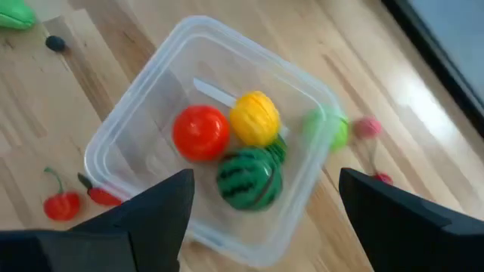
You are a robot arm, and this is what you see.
[request] i need the depth for the tiny dark berry
Answer in inches. Roughly is fine.
[reply] about 10 inches
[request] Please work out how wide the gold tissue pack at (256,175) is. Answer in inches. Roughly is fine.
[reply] not visible
[request] Is a red round fruit visible?
[reply] yes
[request] Where along the depth axis is the green fruit at (15,16), counting from the camera? Answer in inches. Roughly is fine.
[reply] about 9 inches
[request] Point to the tupperware, then give the depth in inches.
[reply] (152,113), 10 inches
